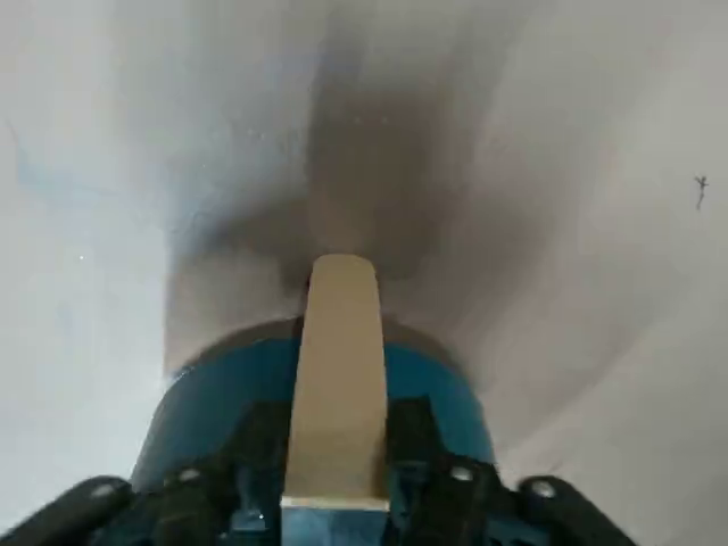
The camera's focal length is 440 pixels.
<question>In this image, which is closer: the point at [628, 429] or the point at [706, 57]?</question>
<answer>The point at [706, 57]</answer>
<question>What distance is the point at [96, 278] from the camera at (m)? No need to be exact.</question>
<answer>0.22 m</answer>
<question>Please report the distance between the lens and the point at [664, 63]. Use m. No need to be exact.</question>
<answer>0.18 m</answer>
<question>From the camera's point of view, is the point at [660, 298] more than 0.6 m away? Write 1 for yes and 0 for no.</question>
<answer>0</answer>
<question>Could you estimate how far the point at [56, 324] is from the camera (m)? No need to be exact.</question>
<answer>0.23 m</answer>
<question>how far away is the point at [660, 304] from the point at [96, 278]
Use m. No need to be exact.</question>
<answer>0.32 m</answer>
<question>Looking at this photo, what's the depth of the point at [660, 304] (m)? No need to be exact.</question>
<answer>0.27 m</answer>
